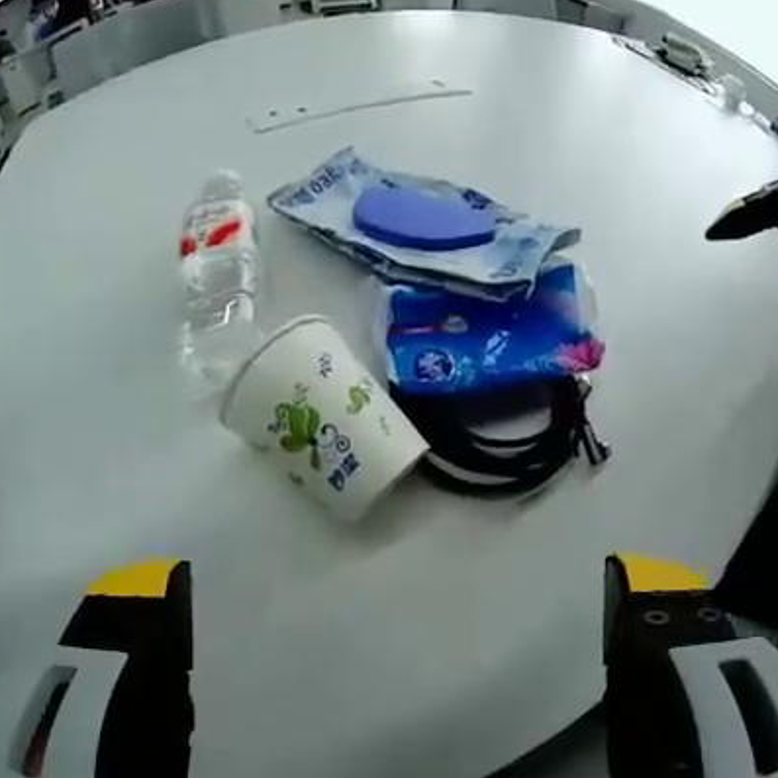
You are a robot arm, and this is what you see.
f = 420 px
Operator: Were the wrist camera rolled upside down about its lens axis, would the crinkled blue plastic packet near (496, 269) show up to the left or right of the paper cup?
Robot: left
Operator: If a person described the paper cup as being to the left of the crinkled blue plastic packet near (496, 269) here, did they make an error?
Robot: no
Operator: Does a band rising from the image's bottom edge touch the paper cup before it touches the crinkled blue plastic packet near (496, 269)?
Robot: yes
